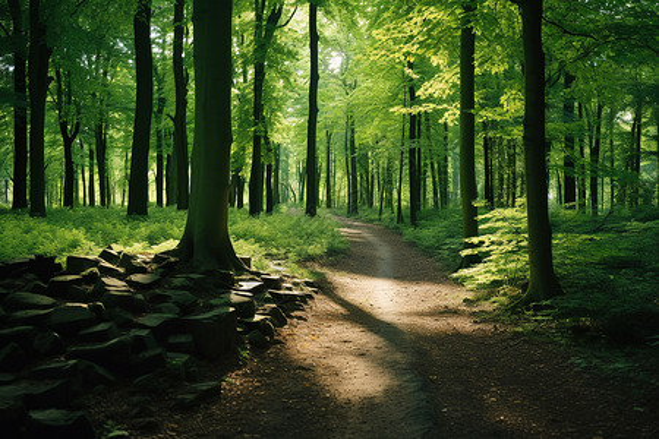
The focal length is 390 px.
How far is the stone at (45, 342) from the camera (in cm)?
388.9
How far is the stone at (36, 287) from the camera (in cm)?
498.4
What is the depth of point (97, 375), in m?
3.76
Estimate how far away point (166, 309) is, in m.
5.18
